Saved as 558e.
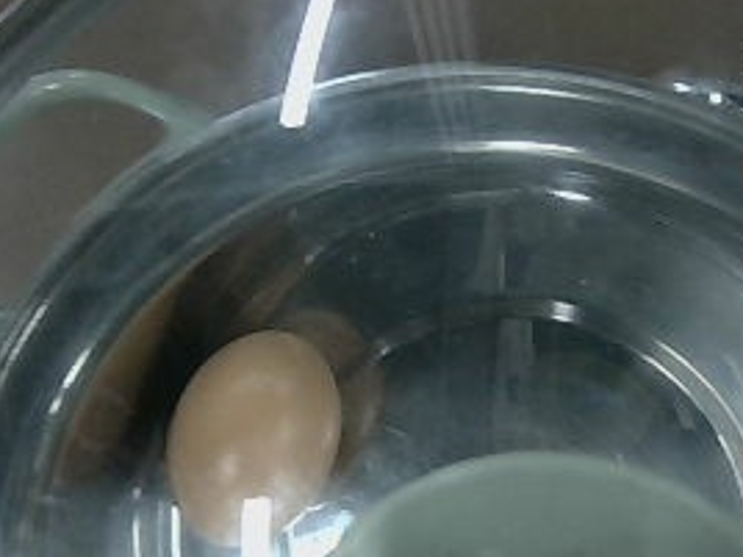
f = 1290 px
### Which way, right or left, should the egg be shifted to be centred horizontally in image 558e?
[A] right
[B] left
A

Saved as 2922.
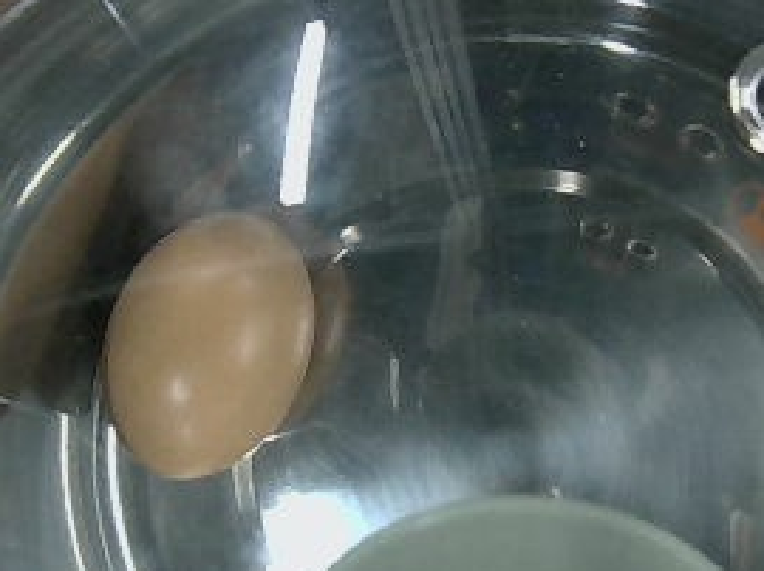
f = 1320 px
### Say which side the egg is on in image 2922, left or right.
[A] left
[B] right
A

